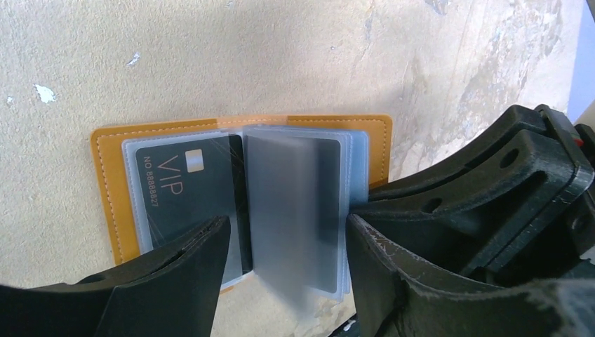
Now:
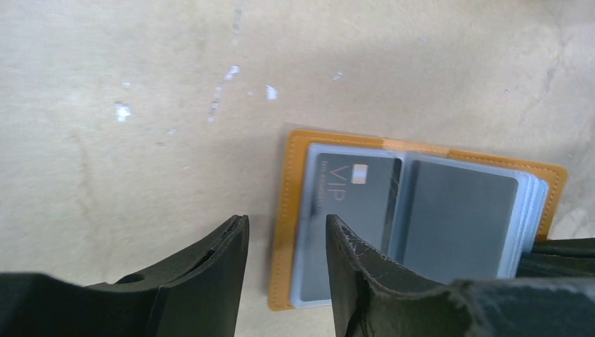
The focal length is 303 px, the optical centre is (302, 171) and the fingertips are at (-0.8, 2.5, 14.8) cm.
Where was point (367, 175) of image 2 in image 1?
[204, 160]
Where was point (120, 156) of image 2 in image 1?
out of view
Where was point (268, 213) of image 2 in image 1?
[96, 232]
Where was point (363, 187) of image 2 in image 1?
[203, 173]
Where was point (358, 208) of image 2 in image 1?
[204, 196]
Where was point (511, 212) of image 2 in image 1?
[339, 171]
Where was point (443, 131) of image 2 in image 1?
[279, 98]
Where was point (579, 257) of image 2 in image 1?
[401, 197]
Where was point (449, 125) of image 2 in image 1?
[283, 91]
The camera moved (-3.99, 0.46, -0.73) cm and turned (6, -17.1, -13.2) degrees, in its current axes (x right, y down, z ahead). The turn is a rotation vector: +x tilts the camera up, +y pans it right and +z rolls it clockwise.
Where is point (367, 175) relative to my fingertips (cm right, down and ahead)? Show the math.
Same point in image 1: (204, 160)
Lens distortion: small
With the camera's turn undone = (204, 160) rotated by (-6, 17.1, 13.2) degrees = (298, 181)
Disparity in x = 298 − 367 = -69 px
Pixels from centre = 298 − 302 = -4 px
Depth = (focal length × move right − pixels from centre × move ahead) ÷ disparity = (303 × (-3.99) − (-4) × (-0.73)) ÷ (-69) = (-1208.97 − 2.92) ÷ (-69) = -1211.89 ÷ (-69) = 17.6 cm
Right of the camera = (x − centre x) × depth ÷ focal length = (367 − 302) × 17.6 ÷ 303 = 3.8 cm
Down from the camera = (y − centre y) × depth ÷ focal length = (175 − 171) × 17.6 ÷ 303 = 0.2 cm
Offset = (right, down, depth) − fingertips = (3.8, 0.2, 17.6) − (-0.8, 2.5, 14.8) = (4.6, -2.3, 2.8) cm
Between the fingers? no
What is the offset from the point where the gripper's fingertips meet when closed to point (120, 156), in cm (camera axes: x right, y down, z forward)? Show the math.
Same point in image 1: out of view, so can't triangulate
Depth ≈ 14.4 cm
Right of the camera = (x − centre x) × depth ÷ focal length = (120 − 302) × 14.4 ÷ 303 = -8.6 cm
Down from the camera = (y − centre y) × depth ÷ focal length = (156 − 171) × 14.4 ÷ 303 = -0.7 cm
Offset = (right, down, depth) − fingertips = (-8.6, -0.7, 14.4) − (-0.8, 2.5, 14.8) = (-7.8, -3.2, -0.4) cm
Between the fingers? no
